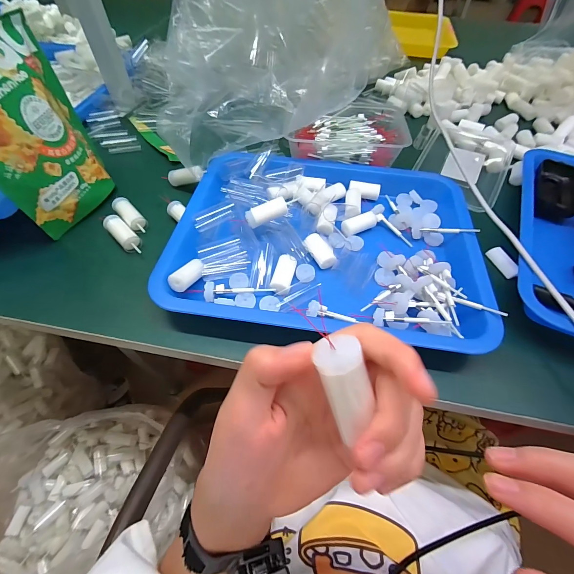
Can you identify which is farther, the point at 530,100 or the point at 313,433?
the point at 530,100

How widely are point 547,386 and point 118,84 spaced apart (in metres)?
0.74

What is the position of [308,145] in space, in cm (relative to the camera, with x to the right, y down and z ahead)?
(3.0, -19.7, 41.9)

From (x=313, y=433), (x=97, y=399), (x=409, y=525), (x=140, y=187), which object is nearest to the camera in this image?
(x=313, y=433)

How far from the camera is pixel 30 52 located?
0.32 metres

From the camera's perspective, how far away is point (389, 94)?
58.0cm

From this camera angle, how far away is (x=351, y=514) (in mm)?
321

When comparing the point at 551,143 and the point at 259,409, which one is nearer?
the point at 259,409

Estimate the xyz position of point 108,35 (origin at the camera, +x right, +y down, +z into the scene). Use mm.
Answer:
(-280, -395, 471)

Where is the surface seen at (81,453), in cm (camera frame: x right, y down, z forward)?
(-39.9, 32.4, 58.3)

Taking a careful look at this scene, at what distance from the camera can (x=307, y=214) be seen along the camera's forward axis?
366 millimetres

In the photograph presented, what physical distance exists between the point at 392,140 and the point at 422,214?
122mm

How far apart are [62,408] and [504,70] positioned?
1.19 m

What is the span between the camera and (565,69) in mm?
595

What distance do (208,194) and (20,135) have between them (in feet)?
0.61

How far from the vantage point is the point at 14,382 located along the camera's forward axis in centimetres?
59.2

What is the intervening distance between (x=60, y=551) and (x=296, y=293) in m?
0.60

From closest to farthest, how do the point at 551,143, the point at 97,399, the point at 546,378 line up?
1. the point at 546,378
2. the point at 551,143
3. the point at 97,399

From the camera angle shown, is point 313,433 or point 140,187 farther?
point 140,187

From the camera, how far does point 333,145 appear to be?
409mm

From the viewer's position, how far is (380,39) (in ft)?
1.79

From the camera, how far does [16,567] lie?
0.51 meters

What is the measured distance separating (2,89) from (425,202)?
0.47m
